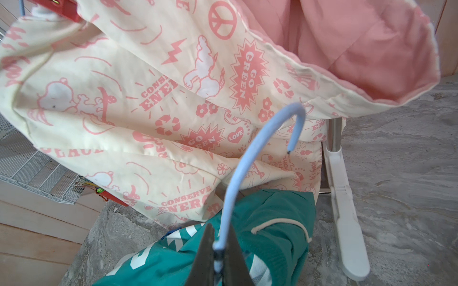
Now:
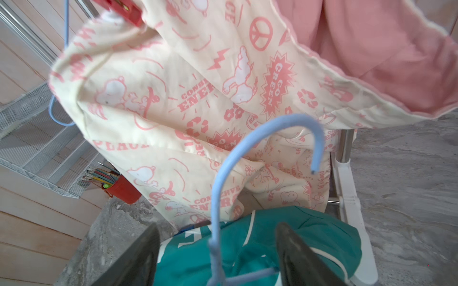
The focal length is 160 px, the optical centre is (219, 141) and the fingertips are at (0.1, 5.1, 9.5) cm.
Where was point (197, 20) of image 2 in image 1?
[143, 10]
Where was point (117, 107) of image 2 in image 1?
[65, 111]
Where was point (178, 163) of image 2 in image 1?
[138, 166]
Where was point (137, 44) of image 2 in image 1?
[82, 41]
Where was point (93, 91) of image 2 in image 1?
[33, 95]
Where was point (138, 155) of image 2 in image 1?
[93, 161]
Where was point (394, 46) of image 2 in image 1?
[363, 23]
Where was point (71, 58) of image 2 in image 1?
[3, 62]
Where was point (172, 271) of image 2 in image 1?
[156, 270]
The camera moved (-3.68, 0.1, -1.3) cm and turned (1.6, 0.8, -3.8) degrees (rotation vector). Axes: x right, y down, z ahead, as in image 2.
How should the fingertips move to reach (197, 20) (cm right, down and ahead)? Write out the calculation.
Match in image 1: (143, 10)
Lens distortion: small
Corrected for the turn = (143, 10) rotated by (-1.6, -0.8, 3.8) degrees = (151, 12)
Parallax in x = 151 - 197 = -46 px
Pixels from centre = 151 - 219 = -68 px
Depth = (focal length * move right - pixels from centre * move ahead) / parallax = (160 * (-3.68) - (-68) * (-1.3)) / (-46) = (-588.8 - 88.4) / (-46) = -677.2 / (-46) = 14.7 cm
Right of the camera: about -2.0 cm
Down from the camera: about -10.3 cm
Offset = (right, down, depth) - fingertips = (-2.0, -10.3, 14.7) - (0.1, 5.1, 9.5) = (-2.1, -15.4, 5.2) cm
If I closed now, would that point be between the fingertips? no
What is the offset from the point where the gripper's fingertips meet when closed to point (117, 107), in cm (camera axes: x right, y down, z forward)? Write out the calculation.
Match in image 1: (65, 111)
Lens distortion: small
Corrected for the turn = (65, 111) rotated by (-1.6, -0.8, 3.8) degrees = (64, 105)
Parallax in x = 64 - 117 = -53 px
Pixels from centre = 64 - 219 = -155 px
Depth = (focal length * move right - pixels from centre * move ahead) / parallax = (160 * (-3.68) - (-155) * (-1.3)) / (-53) = (-588.8 - 201.5) / (-53) = -790.3 / (-53) = 14.9 cm
Right of the camera: about -9.5 cm
Down from the camera: about -2.9 cm
Offset = (right, down, depth) - fingertips = (-9.5, -2.9, 14.9) - (0.1, 5.1, 9.5) = (-9.6, -8.0, 5.4) cm
If I closed now, would that point be between the fingertips? no
